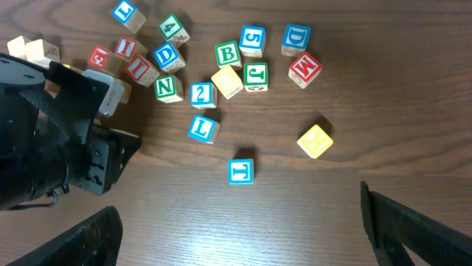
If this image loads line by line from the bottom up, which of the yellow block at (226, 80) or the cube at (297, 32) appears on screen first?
the yellow block
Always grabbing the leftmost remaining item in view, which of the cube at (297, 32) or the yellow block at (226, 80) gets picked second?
the cube
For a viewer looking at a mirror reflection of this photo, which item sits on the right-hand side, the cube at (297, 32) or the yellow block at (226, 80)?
the yellow block
